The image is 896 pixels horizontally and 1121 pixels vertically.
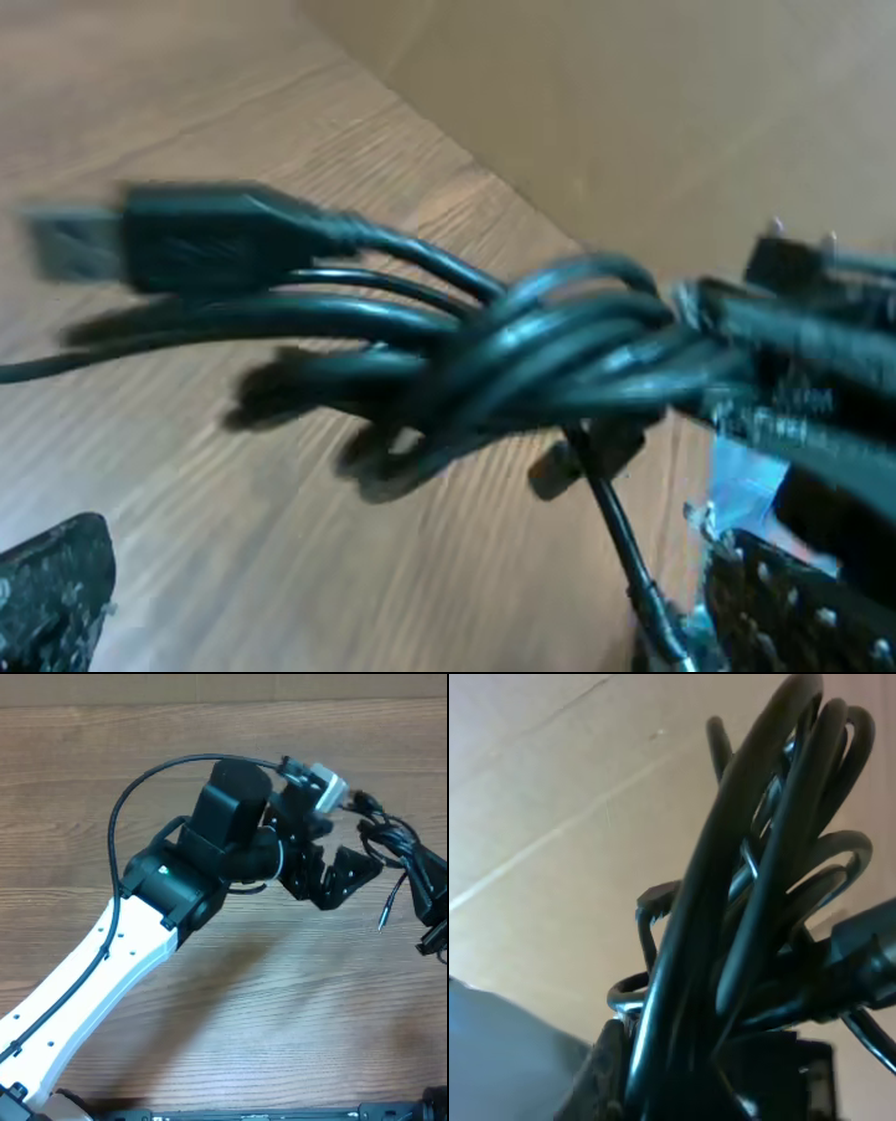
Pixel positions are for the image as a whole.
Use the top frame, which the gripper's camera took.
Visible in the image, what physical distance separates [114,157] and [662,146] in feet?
1.860

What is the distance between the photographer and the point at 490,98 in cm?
74.5

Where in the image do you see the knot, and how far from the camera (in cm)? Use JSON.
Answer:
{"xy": [531, 355], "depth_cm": 10.2}

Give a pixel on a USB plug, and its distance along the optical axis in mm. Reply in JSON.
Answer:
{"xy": [186, 236], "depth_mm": 92}

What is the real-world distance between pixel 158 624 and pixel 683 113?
67.9cm

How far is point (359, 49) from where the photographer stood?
773mm

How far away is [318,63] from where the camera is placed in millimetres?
729

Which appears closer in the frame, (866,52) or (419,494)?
(419,494)

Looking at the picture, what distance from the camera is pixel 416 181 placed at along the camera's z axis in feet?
2.274

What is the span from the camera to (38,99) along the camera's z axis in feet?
1.577

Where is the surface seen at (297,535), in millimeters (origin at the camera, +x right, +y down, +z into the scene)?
(-99, 132, 394)

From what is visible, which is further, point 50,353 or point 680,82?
point 680,82

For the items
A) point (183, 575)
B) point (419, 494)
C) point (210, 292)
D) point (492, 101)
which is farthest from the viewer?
point (492, 101)

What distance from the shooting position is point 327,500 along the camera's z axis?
1.377ft

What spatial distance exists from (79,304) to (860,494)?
44.1 cm

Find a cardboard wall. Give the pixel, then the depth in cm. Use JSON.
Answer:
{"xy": [699, 95], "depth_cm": 66.0}

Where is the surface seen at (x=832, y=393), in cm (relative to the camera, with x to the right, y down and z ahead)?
(6.8, 1.0, 10.9)

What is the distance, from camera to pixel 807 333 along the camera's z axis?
108 millimetres

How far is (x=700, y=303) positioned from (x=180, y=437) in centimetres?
35.9

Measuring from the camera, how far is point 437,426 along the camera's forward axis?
0.104 meters
